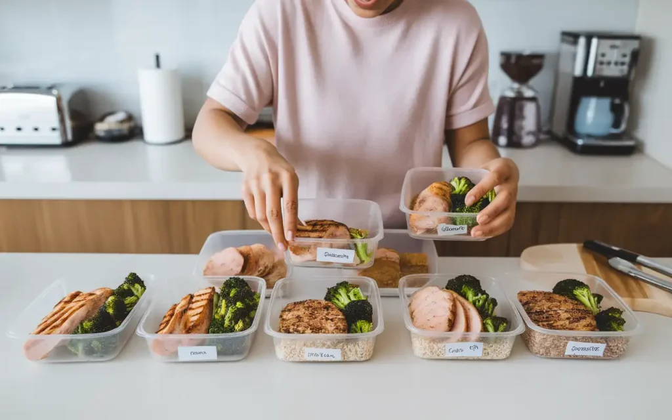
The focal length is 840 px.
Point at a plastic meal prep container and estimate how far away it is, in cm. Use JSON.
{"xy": [78, 341], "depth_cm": 104.9}
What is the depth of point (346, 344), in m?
1.054
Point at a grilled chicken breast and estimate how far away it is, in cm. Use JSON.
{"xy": [64, 319], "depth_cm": 106.7}
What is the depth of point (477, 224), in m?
1.132
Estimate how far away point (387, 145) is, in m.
1.390
